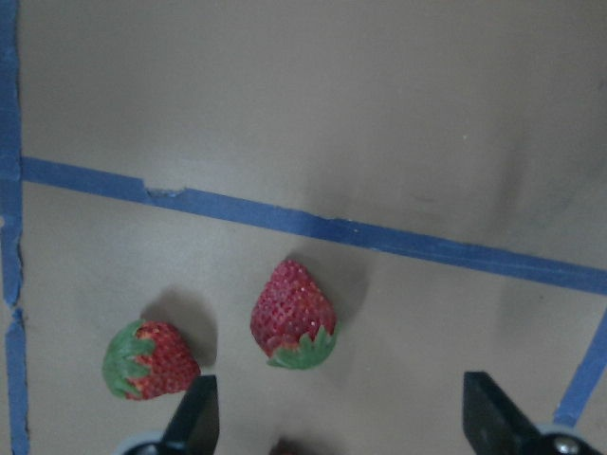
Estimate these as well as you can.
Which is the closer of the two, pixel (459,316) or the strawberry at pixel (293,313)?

The strawberry at pixel (293,313)

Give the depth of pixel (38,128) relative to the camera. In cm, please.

Roughly 16.6 cm

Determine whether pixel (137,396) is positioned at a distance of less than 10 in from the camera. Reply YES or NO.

YES

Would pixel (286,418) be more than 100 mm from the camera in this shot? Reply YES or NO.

YES

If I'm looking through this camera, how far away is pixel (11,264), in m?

Roughly 0.185 m

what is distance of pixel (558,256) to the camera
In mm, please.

Roughly 164 mm

